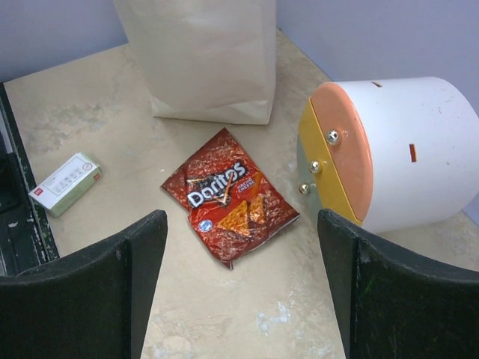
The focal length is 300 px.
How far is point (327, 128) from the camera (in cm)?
42.2
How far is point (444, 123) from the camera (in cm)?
36.4
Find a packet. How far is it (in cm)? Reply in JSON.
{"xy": [236, 209], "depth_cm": 54.0}
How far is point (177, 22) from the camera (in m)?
0.436
